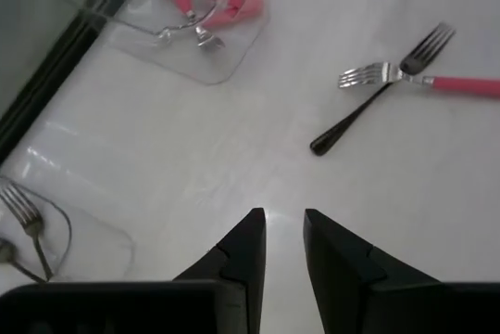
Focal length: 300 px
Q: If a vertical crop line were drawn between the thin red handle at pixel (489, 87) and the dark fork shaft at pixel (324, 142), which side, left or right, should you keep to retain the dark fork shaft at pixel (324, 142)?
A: left
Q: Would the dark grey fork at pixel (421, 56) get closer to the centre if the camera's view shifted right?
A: yes
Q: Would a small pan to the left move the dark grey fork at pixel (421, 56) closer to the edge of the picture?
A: yes
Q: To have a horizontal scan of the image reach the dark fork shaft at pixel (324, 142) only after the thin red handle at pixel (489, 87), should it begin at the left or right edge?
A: right
